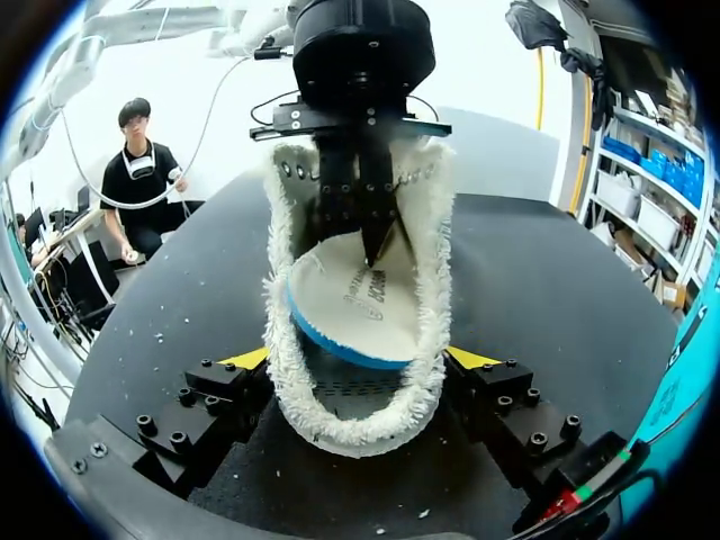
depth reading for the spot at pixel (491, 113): 48.6 inches
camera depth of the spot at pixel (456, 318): 5.7 inches
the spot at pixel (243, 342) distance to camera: 5.0 inches
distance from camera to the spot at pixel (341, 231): 5.8 inches
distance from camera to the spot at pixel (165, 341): 4.7 inches
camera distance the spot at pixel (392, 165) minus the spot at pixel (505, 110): -42.0 inches
